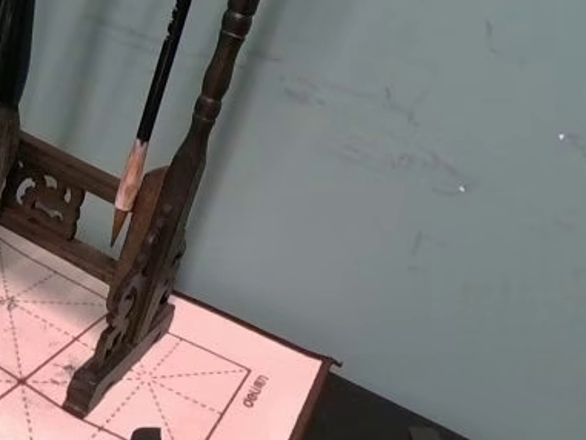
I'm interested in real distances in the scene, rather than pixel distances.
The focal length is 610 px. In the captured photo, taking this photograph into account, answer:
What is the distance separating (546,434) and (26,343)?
342 mm

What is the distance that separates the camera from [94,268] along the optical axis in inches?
12.72

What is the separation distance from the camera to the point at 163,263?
0.310 meters

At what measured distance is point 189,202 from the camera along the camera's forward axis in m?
0.305

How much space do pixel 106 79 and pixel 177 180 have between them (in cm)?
16.2

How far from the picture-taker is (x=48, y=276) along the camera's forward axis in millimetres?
389

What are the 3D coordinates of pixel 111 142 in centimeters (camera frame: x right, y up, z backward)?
(-13.0, 5.5, -43.0)

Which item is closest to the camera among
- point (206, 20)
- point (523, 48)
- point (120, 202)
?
point (120, 202)

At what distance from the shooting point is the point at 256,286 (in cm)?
42.9

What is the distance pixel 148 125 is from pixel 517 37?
0.213 m

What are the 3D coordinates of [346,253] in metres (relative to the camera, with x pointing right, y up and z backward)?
(0.036, -0.023, -0.409)

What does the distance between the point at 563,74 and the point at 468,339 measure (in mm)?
174

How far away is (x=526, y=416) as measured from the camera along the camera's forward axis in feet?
1.349

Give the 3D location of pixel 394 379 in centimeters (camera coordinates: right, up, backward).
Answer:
(7.1, -11.3, -42.5)

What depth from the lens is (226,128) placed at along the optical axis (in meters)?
0.404

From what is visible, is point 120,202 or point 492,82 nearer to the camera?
point 120,202

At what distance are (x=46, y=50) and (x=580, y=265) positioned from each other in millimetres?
382

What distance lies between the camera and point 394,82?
0.373 m

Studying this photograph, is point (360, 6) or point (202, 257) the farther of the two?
point (202, 257)

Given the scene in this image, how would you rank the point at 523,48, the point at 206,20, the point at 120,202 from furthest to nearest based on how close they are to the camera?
the point at 206,20 → the point at 523,48 → the point at 120,202

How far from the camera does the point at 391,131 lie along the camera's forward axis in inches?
15.02

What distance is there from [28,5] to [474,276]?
299mm
